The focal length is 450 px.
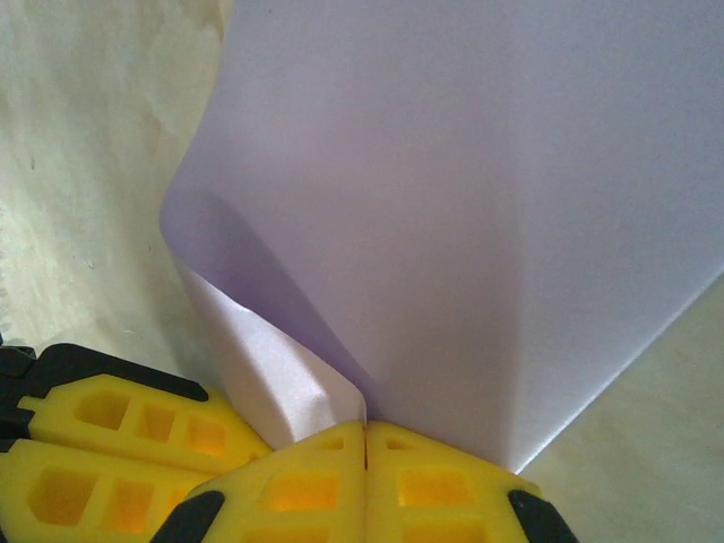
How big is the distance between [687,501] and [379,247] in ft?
0.195

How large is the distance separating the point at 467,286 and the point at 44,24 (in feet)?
0.574

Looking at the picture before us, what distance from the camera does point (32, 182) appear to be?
7.55 inches

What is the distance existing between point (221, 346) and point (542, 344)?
0.266 ft

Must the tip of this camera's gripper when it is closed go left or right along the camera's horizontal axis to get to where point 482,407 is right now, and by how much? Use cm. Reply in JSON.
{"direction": "right", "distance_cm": 2.0}

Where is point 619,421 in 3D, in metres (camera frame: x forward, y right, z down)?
(0.064, 0.037, 0.021)

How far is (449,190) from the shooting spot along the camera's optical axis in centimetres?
7.3

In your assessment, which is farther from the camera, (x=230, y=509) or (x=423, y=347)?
(x=423, y=347)

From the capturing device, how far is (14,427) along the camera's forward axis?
89 millimetres

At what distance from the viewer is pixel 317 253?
93 millimetres

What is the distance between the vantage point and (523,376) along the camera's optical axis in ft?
0.235

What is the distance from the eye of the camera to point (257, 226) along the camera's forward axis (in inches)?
4.06

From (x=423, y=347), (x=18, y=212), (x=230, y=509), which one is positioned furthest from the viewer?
(x=18, y=212)

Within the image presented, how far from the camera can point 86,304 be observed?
0.592 feet

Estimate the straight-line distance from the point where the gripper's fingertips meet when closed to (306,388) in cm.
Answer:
1.8

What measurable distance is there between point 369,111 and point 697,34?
1.85 inches

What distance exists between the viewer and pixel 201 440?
0.111 m

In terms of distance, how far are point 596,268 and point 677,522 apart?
3.7 centimetres

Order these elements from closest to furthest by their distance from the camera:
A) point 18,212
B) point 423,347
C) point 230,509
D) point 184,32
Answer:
point 230,509 < point 423,347 < point 184,32 < point 18,212

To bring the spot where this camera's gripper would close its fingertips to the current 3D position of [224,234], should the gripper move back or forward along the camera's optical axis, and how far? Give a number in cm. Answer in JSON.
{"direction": "forward", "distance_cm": 1.8}

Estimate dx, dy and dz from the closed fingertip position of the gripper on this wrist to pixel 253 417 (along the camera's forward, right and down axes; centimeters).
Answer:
(2.0, -2.8, 0.1)

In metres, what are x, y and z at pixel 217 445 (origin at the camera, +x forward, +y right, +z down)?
(0.110, -0.036, 0.042)

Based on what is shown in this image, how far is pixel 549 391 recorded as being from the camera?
2.73 inches

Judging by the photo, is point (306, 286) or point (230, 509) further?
point (306, 286)

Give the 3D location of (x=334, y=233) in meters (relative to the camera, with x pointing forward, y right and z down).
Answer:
(0.089, -0.006, -0.009)

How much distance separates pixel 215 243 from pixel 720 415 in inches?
4.13

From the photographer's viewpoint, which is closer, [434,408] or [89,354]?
[434,408]
